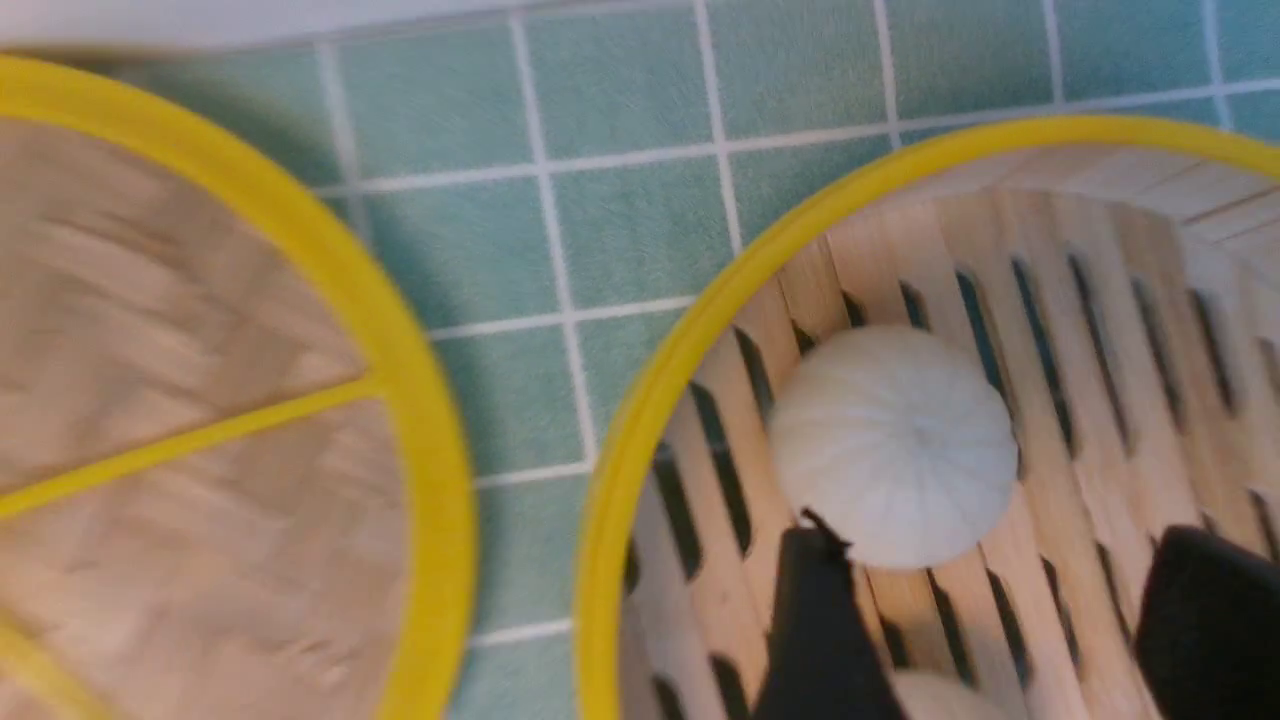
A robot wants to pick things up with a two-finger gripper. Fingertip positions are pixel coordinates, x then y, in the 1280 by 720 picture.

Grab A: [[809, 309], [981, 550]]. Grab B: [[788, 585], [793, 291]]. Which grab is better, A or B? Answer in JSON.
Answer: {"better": "A", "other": "slips"}

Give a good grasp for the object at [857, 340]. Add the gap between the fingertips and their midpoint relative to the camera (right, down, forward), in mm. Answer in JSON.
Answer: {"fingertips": [[859, 611], [896, 278]], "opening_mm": 74, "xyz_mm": [51, 16, 200]}

